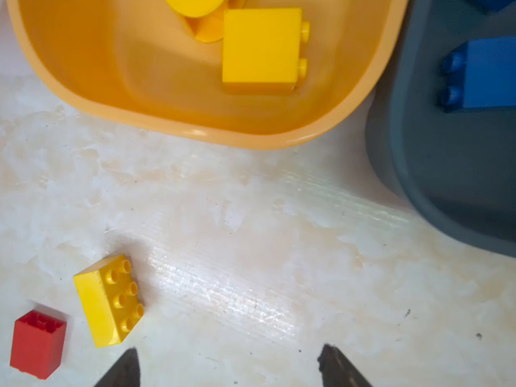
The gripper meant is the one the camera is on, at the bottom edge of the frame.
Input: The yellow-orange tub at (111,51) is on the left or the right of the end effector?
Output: Looks like left.
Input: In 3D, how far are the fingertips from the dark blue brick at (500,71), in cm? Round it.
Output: That's about 18 centimetres.
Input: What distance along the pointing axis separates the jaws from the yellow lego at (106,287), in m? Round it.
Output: 0.07 metres more.
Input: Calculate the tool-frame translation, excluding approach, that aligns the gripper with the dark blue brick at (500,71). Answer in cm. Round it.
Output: Shift 14 centimetres right and 8 centimetres up.
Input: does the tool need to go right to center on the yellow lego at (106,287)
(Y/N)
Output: N
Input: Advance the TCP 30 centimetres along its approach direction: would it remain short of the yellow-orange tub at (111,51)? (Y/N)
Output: N
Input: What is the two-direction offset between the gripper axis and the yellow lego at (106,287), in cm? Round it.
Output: It's 8 centimetres left and 3 centimetres down in the gripper's frame.
